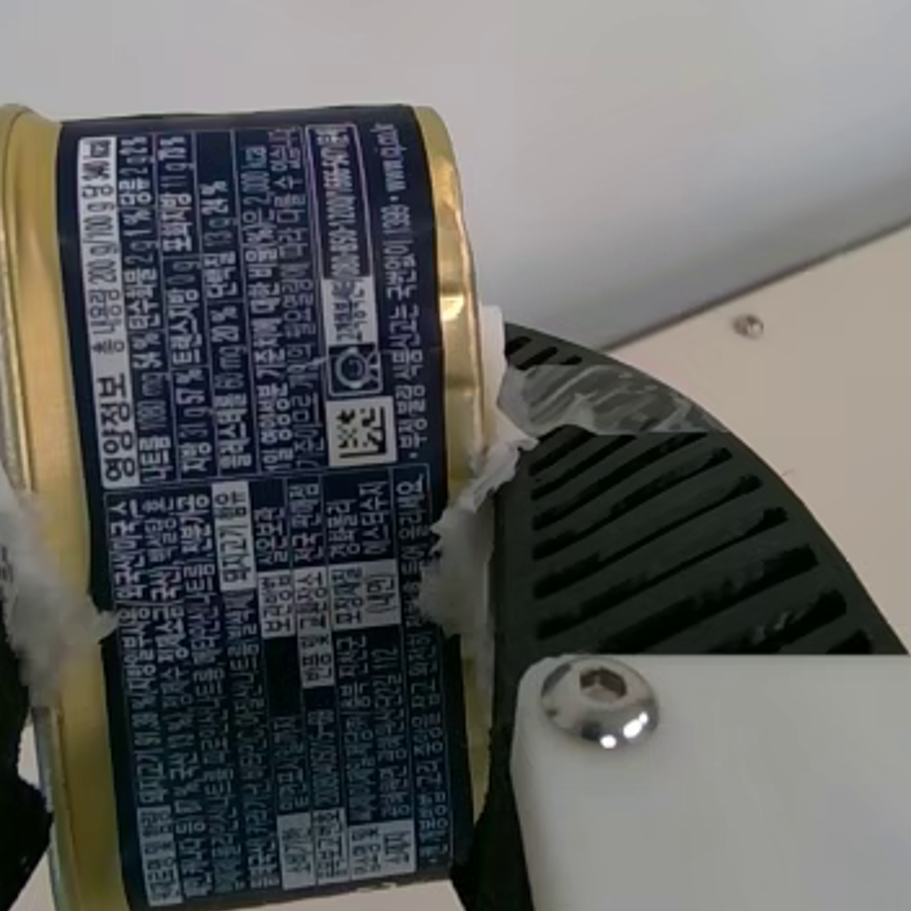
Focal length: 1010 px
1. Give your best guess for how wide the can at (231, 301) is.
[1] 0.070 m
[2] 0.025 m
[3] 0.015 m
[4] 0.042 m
4
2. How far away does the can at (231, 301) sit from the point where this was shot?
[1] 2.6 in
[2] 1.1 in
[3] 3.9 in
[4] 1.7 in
3
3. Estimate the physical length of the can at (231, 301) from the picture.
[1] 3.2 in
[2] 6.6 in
1
